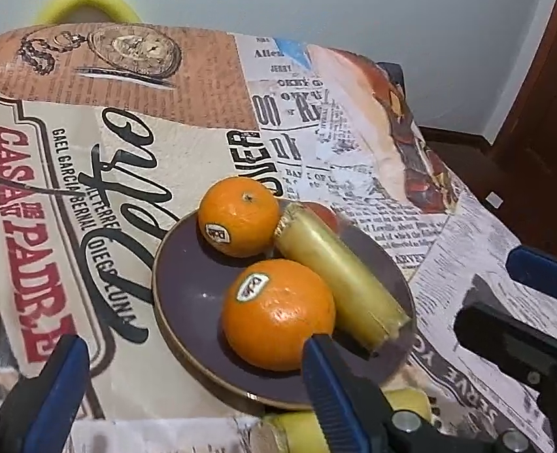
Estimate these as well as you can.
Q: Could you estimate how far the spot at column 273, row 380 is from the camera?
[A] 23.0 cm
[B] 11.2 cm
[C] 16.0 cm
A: A
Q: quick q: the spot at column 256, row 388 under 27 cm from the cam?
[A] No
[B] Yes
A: B
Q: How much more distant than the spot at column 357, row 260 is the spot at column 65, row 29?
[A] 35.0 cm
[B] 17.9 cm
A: B
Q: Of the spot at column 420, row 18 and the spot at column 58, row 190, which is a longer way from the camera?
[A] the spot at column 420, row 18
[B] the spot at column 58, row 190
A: A
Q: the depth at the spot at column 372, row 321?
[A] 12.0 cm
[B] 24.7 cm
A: B
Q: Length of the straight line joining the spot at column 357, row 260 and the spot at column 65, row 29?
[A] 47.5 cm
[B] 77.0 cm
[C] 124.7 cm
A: A
